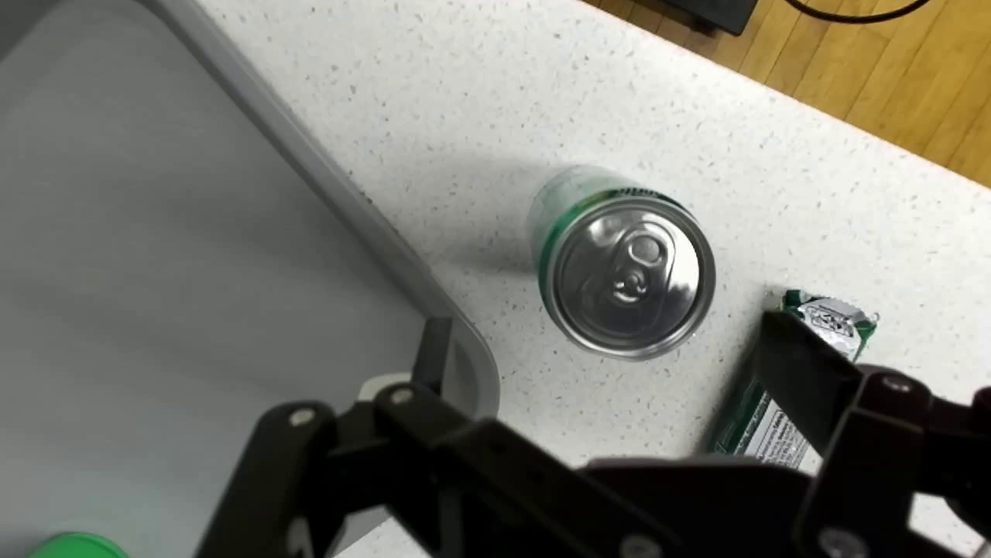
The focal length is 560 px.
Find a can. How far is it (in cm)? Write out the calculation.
Pixel: (624, 262)
Opposite edges: (580, 345), (650, 190)
Apparent size = √((650 - 580)² + (345 - 190)²) = 170 px
Actual size ≈ 5.4 cm
Depth = focal length × actual size / apparent size = 560 × 5.4 / 170 = 17.8 cm
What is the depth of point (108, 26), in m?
0.251
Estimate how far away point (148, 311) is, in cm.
28.9
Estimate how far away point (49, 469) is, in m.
0.315
